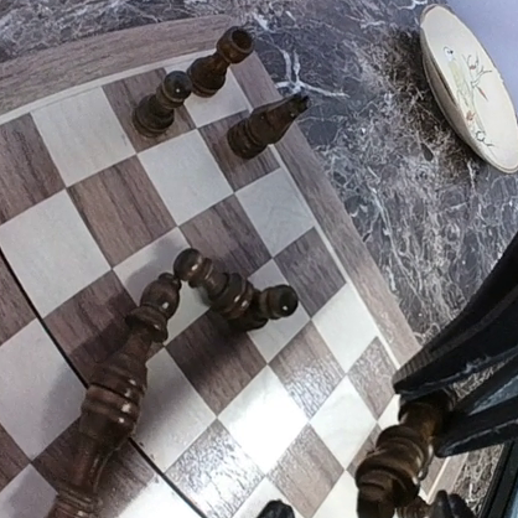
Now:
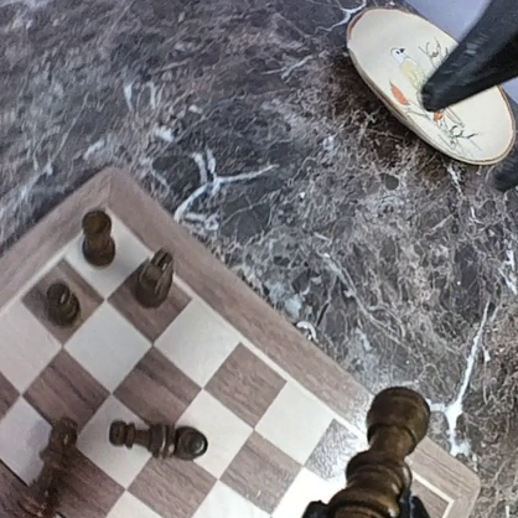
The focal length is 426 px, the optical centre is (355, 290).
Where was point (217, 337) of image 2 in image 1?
[295, 213]
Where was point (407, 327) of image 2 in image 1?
[423, 283]
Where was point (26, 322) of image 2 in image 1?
[101, 111]
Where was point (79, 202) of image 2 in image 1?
[194, 28]
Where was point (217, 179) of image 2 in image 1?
[299, 82]
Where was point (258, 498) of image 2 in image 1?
[301, 397]
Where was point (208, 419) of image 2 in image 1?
hidden
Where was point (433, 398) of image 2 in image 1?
hidden
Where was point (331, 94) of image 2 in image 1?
[394, 60]
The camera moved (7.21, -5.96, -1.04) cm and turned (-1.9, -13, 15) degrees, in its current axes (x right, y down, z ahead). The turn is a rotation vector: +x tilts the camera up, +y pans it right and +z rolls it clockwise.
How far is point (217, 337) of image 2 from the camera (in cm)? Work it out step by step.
Match in image 1: (295, 213)
Lens distortion: too large to triangulate
Estimated depth ≈ 19.5 cm
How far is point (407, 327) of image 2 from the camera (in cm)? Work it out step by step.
Match in image 1: (423, 283)
Lens distortion: small
Corrected for the turn = (423, 283) rotated by (1.9, 13, -15) degrees = (520, 236)
Disparity in x = 520 - 407 = 113 px
Pixels from centre = 520 - 355 = 165 px
Depth = (focal length · move right - pixels from centre · move ahead) / disparity = (426 · 7.21 - 165 · (-1.04)) / 113 = (3071.46 - (-171.6)) / 113 = 3243.06 / 113 = 28.7 cm
